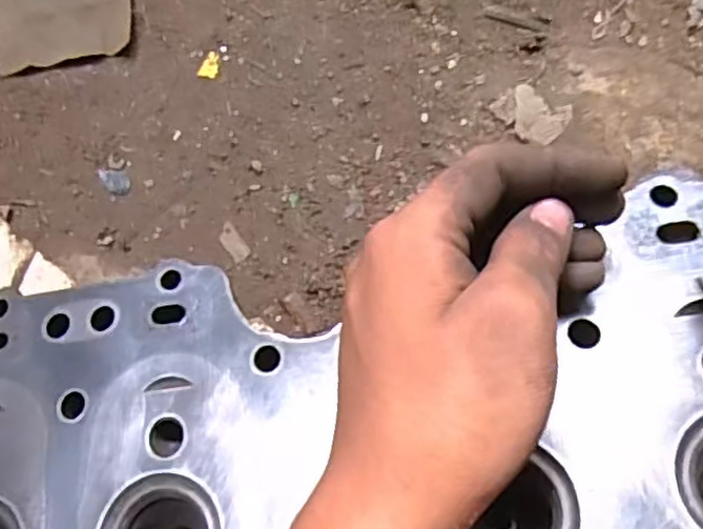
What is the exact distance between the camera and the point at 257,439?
0.27 meters

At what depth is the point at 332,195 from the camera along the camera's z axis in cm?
41.2

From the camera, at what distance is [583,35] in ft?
1.34

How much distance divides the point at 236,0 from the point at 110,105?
10.3cm

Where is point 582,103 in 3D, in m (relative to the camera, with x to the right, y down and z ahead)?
(0.129, -0.090, 0.399)

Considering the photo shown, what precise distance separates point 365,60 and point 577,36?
0.12 metres

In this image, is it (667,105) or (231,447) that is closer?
(231,447)

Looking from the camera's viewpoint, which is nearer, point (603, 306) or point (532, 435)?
point (532, 435)

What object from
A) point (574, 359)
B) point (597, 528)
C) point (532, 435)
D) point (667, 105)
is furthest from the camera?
point (667, 105)

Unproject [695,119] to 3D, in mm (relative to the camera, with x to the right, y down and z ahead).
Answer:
(188, -79, 393)

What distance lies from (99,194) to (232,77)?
11.0cm

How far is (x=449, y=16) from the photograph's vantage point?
1.356ft

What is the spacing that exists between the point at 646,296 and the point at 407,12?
23.4 centimetres

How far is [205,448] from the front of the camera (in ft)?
0.88

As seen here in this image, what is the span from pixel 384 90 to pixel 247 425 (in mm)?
231

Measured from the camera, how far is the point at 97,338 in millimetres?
300

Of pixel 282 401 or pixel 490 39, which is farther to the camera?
pixel 490 39

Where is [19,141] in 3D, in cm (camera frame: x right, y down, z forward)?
(-21.1, -7.8, 42.4)

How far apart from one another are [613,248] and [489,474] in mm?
130

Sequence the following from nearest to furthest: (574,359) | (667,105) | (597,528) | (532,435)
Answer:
(532,435)
(597,528)
(574,359)
(667,105)

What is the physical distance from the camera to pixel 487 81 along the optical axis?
40.7cm

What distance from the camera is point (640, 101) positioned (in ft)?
1.30

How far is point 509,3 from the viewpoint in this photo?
16.19 inches
